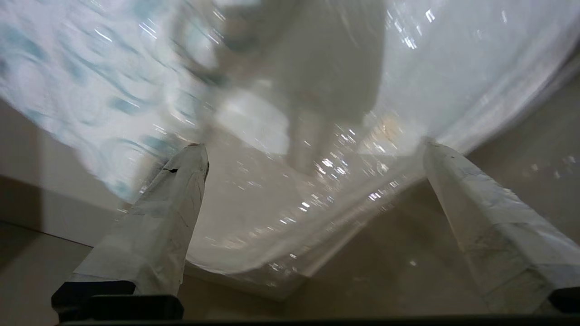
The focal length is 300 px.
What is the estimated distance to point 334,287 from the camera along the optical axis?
0.262 meters

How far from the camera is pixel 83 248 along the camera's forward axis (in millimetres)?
278

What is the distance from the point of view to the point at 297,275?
0.298m

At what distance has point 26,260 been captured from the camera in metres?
0.248

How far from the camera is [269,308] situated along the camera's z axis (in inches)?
12.61

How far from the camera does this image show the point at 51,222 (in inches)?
10.39

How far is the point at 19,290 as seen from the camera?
0.763ft
